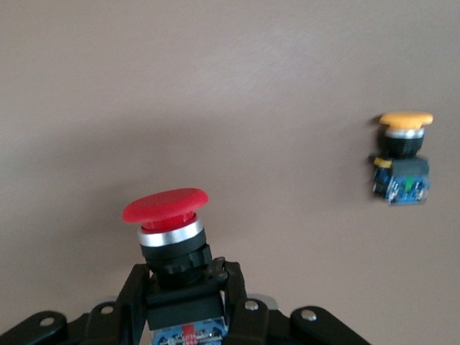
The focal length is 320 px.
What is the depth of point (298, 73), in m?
0.285
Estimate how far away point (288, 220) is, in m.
0.309
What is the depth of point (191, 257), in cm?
13.8
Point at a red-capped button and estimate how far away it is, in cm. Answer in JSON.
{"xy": [164, 211], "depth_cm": 13.5}
